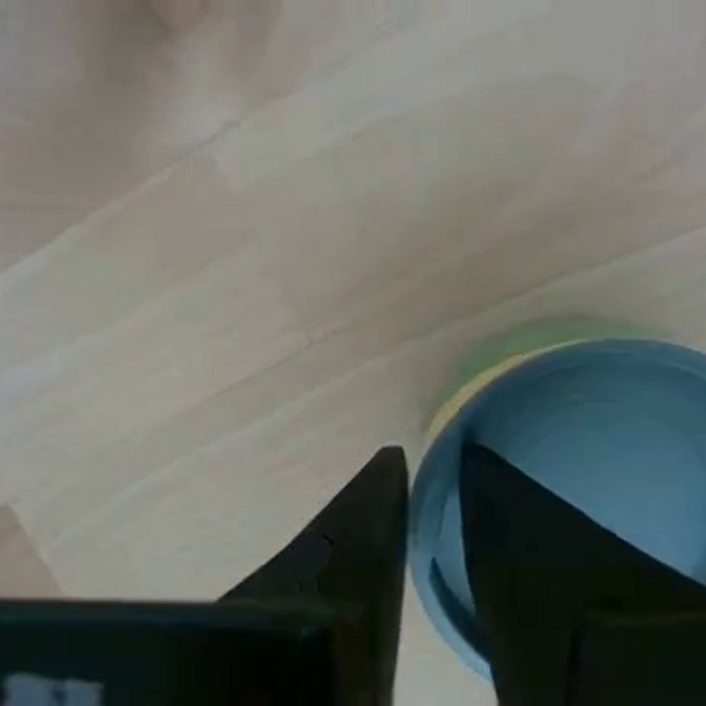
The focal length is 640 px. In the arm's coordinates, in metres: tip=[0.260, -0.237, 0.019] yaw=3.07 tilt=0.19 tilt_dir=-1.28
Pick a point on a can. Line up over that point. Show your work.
Can: pixel (659, 481)
Going straight down, the gripper lands at: (426, 428)
Offset right in the image ≈ 0.046 m
Offset up in the image ≈ -0.008 m
Image right, in the arm's axes = (cos(yaw), sin(yaw)) = (cos(3.07), sin(3.07)) = (-0.997, 0.072)
Image up, in the arm's axes = (-sin(yaw), cos(yaw)) = (-0.072, -0.997)
Move = offset right × image right + offset up × image up = 0.046 × (-0.997, 0.072) + (-0.008) × (-0.072, -0.997) = (-0.045, 0.011) m
New position = tip + move = (0.260, -0.237) + (-0.045, 0.011) = (0.215, -0.226) m
Distance to move = √((-0.045)² + 0.011²) = 0.046 m
Lined up to begin with (within 0.02 m)? 0.046 ≥ 0.02, so no
